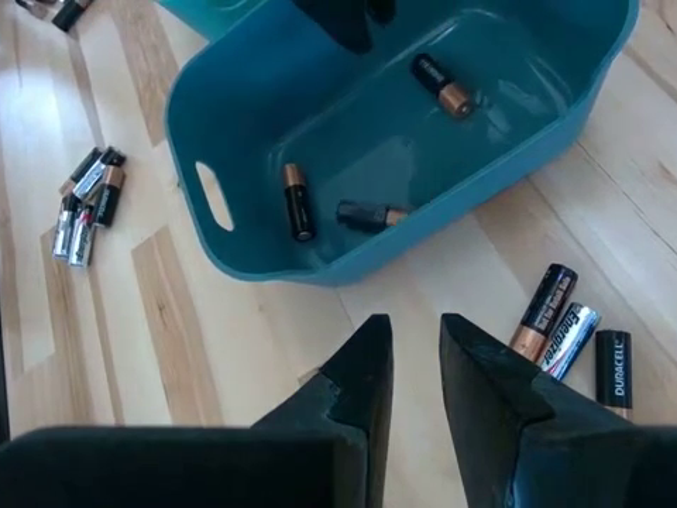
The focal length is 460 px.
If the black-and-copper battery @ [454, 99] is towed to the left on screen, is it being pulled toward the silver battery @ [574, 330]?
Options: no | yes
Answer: no
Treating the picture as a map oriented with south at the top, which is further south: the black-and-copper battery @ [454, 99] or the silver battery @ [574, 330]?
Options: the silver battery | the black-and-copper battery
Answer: the black-and-copper battery
